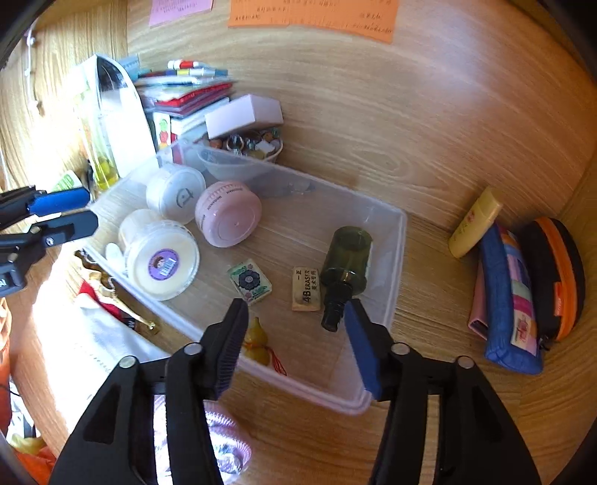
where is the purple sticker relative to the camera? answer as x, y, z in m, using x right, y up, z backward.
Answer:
(-0.106, -0.015, -0.163)
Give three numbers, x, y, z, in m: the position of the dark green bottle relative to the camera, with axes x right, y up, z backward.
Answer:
(0.043, -0.010, -0.188)
